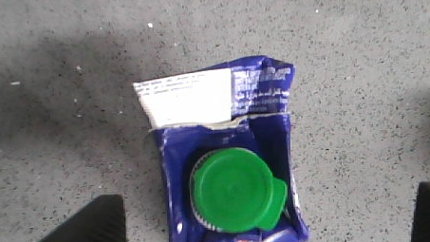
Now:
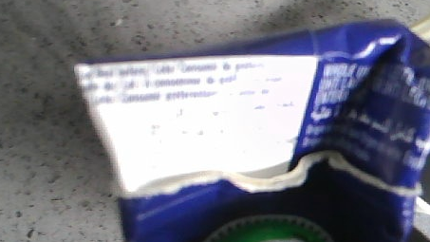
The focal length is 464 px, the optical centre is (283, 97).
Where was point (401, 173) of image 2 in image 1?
on the gripper
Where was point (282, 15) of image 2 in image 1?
out of view
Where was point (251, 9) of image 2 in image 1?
out of view
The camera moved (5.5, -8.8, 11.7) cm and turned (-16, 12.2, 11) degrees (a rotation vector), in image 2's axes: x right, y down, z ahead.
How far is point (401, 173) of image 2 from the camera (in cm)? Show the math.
In image 1: it moves with the camera, so can't triangulate
Depth ≈ 7.5 cm
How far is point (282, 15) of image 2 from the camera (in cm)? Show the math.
In image 1: out of view, so can't triangulate
Depth ≈ 30.7 cm
